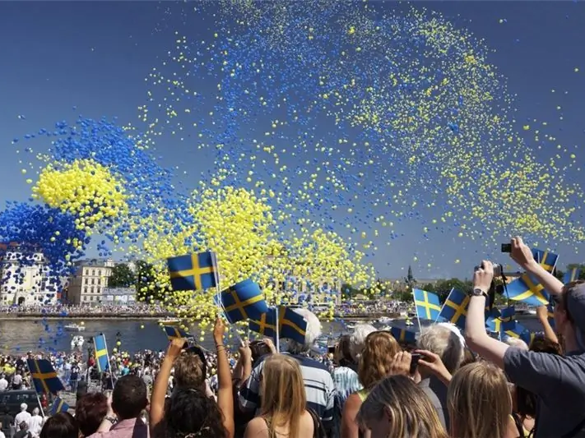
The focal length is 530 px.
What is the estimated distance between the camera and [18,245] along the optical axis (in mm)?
10804

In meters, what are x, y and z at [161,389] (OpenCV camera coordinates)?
(-0.85, 1.11, 3.47)

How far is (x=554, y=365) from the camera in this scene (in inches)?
89.7

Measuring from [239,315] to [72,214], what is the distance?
18.2 ft

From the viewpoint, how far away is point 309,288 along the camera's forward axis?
43.0 feet

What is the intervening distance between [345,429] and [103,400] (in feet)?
5.98

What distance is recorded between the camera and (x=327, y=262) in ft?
42.7

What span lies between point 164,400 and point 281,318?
2.16 m

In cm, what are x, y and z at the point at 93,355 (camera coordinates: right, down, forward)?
(-887, 608, 2376)

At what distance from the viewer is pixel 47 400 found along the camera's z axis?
12626 millimetres

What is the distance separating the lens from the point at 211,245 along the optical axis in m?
12.0

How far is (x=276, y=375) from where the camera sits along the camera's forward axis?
298 centimetres

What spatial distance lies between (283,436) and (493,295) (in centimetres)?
180

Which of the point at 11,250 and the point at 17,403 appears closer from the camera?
the point at 11,250

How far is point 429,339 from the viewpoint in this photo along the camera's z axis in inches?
133

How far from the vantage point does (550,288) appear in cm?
293

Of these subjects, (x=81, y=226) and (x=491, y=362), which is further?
(x=81, y=226)

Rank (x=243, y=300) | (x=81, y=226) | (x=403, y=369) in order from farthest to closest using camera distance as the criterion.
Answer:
(x=81, y=226) > (x=243, y=300) > (x=403, y=369)

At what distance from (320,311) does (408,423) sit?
39.7 feet

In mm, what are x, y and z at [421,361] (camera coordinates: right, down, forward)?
(722, 796, 2970)

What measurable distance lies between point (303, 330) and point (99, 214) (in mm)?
7655

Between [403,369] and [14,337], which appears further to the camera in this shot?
[14,337]

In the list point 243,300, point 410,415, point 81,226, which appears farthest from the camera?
point 81,226
